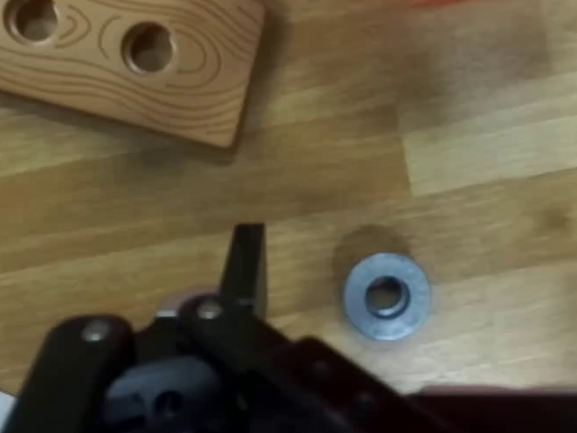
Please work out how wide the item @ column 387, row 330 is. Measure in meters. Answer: 0.023 meters
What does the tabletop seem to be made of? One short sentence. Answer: It seems to be made of wood.
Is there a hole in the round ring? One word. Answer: Yes
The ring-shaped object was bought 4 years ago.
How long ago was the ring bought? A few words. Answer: 4 years ago
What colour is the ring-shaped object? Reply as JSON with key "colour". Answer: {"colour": "grey"}
